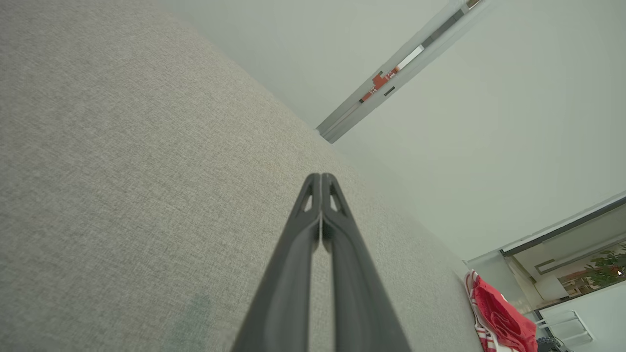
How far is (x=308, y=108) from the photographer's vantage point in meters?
0.756

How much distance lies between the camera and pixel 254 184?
245 mm

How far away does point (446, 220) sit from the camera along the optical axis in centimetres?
97.8

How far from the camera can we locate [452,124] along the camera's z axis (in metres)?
0.737

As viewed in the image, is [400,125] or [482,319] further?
[400,125]

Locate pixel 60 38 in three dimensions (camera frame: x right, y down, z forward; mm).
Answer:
(-214, -111, 190)

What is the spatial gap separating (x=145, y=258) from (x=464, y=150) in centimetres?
89.1

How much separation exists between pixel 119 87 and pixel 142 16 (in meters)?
0.156

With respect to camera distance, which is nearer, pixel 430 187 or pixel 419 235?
pixel 419 235

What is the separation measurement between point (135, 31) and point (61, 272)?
26.3 centimetres

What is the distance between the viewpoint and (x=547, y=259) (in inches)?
117.12

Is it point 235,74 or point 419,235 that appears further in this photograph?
point 419,235

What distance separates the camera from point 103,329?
120mm

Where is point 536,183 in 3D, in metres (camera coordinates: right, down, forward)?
(0.814, 0.055, 0.839)

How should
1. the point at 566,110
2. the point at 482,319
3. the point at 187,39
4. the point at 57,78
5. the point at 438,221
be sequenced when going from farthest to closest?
the point at 438,221
the point at 566,110
the point at 482,319
the point at 187,39
the point at 57,78

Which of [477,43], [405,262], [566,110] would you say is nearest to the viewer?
[405,262]

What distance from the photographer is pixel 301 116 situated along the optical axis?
2.529 ft

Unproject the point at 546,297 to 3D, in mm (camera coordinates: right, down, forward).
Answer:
(3062, 1689, 2946)

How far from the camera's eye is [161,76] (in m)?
0.244

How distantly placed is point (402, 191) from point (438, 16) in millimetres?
568

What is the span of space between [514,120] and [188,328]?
36.63 inches

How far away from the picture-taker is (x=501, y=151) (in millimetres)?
778

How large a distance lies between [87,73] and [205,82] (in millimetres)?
118
